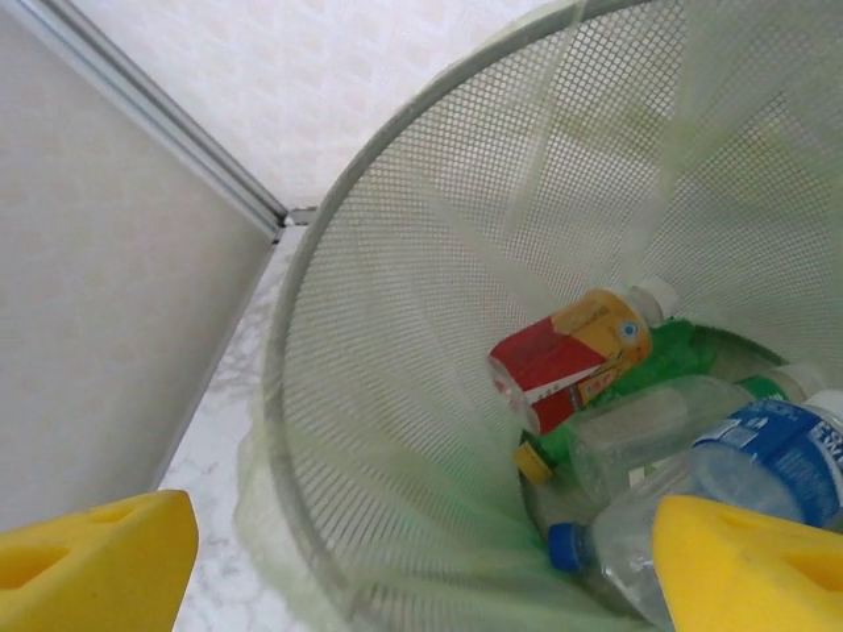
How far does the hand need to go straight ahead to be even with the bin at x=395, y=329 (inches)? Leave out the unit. 6.9
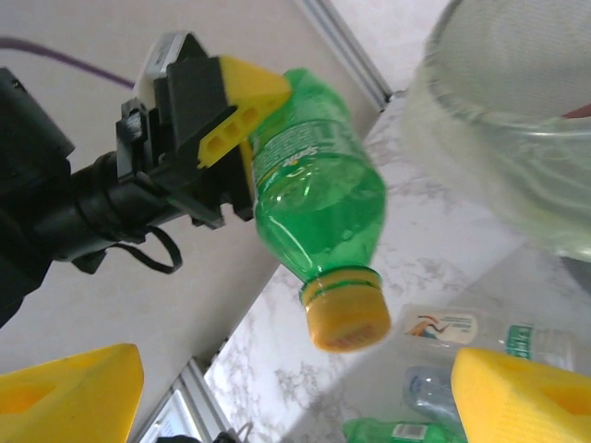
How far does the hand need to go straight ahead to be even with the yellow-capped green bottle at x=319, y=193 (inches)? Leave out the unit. 2.7
